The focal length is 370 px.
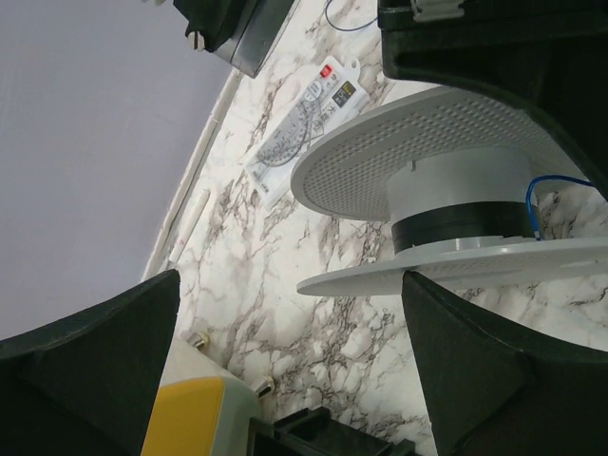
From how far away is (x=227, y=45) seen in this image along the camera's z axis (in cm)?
11.1

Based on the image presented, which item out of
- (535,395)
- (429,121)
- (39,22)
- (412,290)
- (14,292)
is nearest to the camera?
(535,395)

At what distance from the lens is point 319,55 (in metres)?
0.435

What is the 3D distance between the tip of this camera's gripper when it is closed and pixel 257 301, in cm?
31.7

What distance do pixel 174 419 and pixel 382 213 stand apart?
23.6cm

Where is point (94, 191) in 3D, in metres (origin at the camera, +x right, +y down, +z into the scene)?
(-0.291, -0.056, 0.505)

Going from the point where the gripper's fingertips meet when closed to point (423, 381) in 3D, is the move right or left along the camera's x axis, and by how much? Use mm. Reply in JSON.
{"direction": "right", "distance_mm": 45}

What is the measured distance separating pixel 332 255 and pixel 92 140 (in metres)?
0.339

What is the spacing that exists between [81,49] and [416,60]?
1.482ft

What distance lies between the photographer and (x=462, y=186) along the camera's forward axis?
0.607 ft

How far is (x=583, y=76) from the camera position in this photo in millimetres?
100

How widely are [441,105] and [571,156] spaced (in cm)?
5.5

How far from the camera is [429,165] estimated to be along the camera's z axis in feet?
0.632

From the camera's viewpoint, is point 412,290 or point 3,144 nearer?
point 412,290

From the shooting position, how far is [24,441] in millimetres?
68

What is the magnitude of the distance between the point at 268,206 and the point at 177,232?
193 millimetres

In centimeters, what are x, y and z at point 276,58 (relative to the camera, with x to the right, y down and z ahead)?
(-3.9, -22.5, 47.8)

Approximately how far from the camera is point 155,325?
124 millimetres

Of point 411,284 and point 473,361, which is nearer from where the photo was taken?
point 473,361

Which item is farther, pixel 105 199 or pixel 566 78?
pixel 105 199

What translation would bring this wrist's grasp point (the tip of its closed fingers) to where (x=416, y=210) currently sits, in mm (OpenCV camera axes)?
(64, -30, 46)

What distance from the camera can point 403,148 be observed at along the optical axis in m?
0.186

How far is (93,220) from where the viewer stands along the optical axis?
0.526m

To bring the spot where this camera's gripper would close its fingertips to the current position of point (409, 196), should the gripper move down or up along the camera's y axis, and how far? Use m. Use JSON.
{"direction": "up", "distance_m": 0.038}

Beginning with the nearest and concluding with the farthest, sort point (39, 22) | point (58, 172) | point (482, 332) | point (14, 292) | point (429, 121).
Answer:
point (482, 332) < point (429, 121) < point (39, 22) < point (58, 172) < point (14, 292)

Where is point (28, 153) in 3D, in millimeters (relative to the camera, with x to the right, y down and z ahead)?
(-324, -92, 427)

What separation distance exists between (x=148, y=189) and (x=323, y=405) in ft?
1.298
